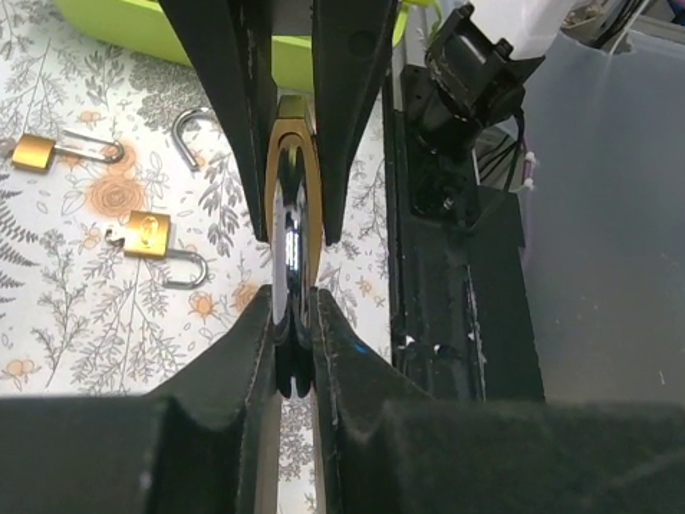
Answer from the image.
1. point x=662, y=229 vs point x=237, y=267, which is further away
point x=662, y=229
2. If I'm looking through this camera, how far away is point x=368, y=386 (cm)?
about 8.3 cm
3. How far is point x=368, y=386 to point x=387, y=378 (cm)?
about 0.5 cm
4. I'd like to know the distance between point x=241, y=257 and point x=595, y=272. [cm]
about 34.3 cm
